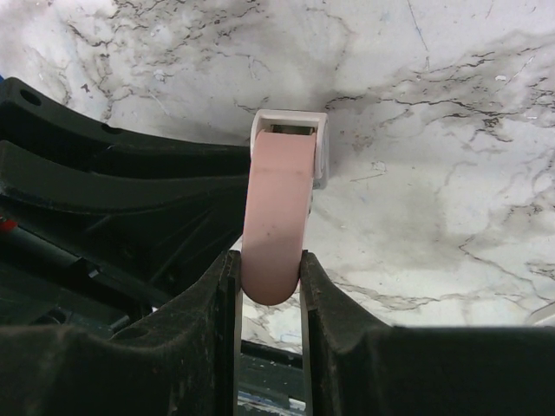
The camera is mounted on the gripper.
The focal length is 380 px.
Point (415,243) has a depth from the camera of 20 centimeters.
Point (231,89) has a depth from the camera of 20 centimeters.
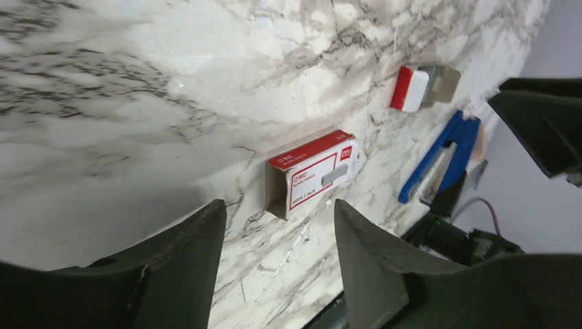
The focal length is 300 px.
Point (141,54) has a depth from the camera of 10 centimeters.
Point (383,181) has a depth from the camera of 32 centimeters.
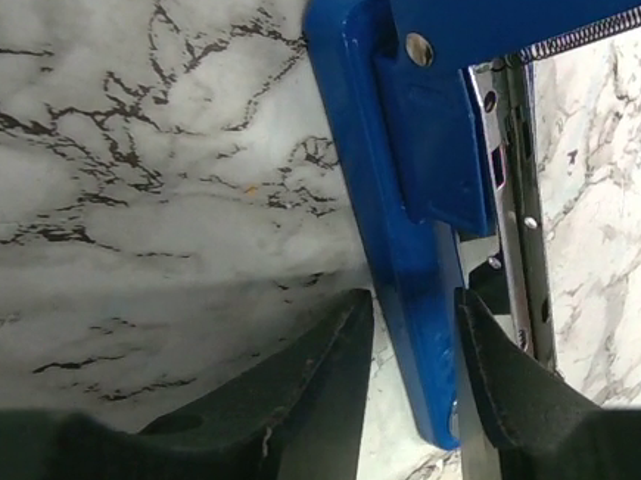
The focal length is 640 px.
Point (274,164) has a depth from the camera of 12 centimeters.
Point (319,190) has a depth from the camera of 13 centimeters.
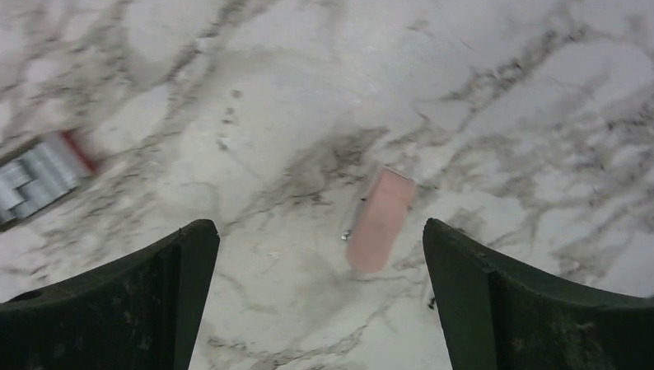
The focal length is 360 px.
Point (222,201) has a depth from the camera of 25 centimeters.
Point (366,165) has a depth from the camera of 24 centimeters.
